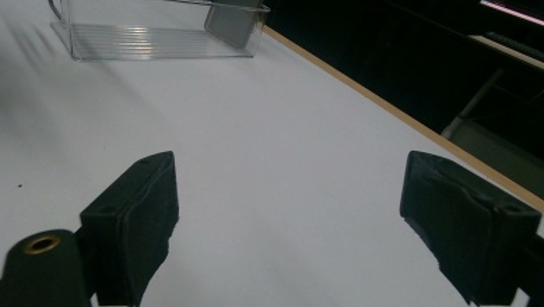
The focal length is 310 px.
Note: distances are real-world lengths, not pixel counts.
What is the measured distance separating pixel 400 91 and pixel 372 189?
1598mm

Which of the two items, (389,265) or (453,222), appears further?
(389,265)

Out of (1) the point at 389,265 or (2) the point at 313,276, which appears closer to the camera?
(2) the point at 313,276

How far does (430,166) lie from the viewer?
0.082 metres

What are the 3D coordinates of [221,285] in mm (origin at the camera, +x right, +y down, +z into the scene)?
(-29, 76, 176)

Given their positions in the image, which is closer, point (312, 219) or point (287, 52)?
point (312, 219)

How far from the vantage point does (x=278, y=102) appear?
1.232ft

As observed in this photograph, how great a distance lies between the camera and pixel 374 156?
0.349m

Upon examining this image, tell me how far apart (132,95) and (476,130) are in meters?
1.711

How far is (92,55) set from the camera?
0.315 metres

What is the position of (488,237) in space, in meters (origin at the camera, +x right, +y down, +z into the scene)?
(0.045, 0.018, 0.065)

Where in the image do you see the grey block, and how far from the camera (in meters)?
[235, 13], 0.401 meters

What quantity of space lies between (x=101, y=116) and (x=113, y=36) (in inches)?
4.99

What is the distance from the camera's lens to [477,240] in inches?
2.67

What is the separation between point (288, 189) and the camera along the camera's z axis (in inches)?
10.20

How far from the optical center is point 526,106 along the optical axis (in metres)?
1.492

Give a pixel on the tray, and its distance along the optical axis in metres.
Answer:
(148, 31), 0.350 metres

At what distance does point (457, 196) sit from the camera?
0.072 meters

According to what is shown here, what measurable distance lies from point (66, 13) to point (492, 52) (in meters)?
1.119
